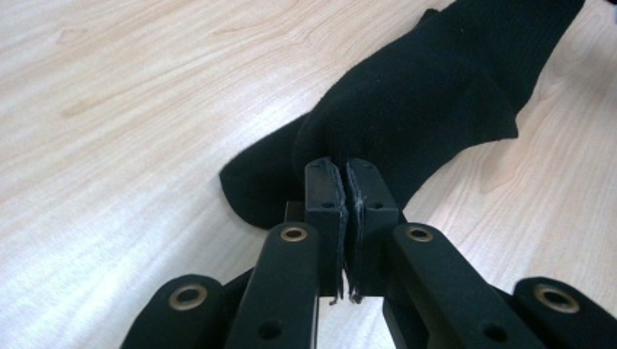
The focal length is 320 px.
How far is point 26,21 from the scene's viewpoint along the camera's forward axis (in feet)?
0.713

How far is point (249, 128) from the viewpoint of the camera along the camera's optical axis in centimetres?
20.9

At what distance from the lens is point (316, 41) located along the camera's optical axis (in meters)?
0.259

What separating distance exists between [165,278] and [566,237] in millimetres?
255

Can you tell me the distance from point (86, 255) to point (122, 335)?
0.044 meters

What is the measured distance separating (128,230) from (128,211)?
0.011 metres

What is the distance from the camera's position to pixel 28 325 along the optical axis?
0.141 meters

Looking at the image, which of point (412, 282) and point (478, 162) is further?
point (478, 162)

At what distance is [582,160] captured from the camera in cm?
25.1

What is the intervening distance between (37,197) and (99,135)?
0.045 meters

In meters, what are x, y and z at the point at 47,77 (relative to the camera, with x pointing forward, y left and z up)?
(0.200, 0.167, 0.062)

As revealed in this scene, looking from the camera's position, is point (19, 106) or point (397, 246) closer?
point (397, 246)

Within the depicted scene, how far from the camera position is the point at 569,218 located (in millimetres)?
222

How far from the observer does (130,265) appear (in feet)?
0.522

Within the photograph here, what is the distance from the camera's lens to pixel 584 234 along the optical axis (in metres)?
0.218

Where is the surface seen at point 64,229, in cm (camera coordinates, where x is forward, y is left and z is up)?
(16.1, 12.6, -2.8)

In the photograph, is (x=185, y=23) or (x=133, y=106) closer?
(x=133, y=106)

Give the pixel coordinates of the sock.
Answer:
(422, 102)
